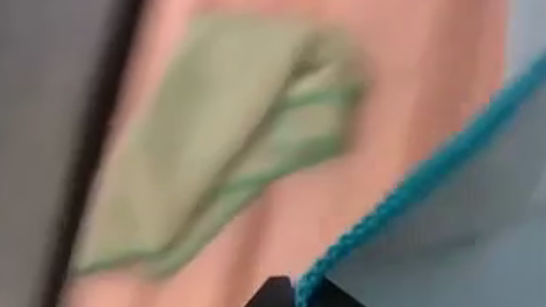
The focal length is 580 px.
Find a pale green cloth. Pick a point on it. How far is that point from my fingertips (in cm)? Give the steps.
Where the fingertips would meet: at (292, 301), depth ≈ 11.0 cm
Pale green cloth: at (243, 121), depth ≈ 42.4 cm
Forward = object depth − fingertip depth = 42.4 − 11.0 = 31.4 cm
Right of the fingertips ≈ -0.7 cm
Down from the fingertips ≈ -7.7 cm
Distance = √(forward² + right² + down²) = √(31.4² + (-0.7)² + (-7.7)²) = 32.3 cm
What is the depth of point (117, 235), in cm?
48.6
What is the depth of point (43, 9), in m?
2.687
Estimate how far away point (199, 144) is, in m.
0.444
